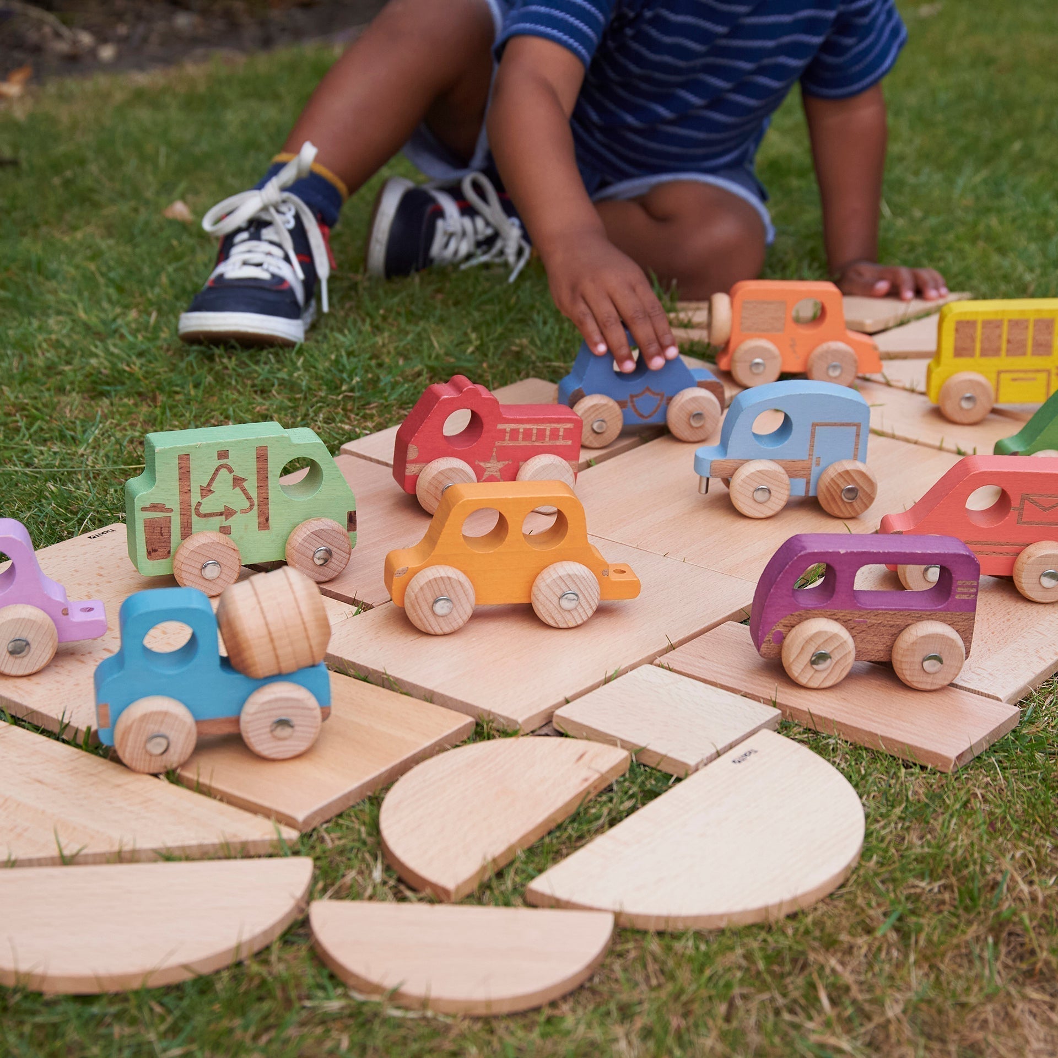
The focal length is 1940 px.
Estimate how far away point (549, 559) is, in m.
0.917
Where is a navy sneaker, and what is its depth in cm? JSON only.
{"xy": [263, 265], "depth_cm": 120.9}
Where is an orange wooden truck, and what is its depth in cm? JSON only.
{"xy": [788, 332], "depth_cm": 118.2}
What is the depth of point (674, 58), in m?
1.275
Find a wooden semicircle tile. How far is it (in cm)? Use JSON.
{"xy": [719, 845], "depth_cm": 79.2}
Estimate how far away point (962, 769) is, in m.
0.840
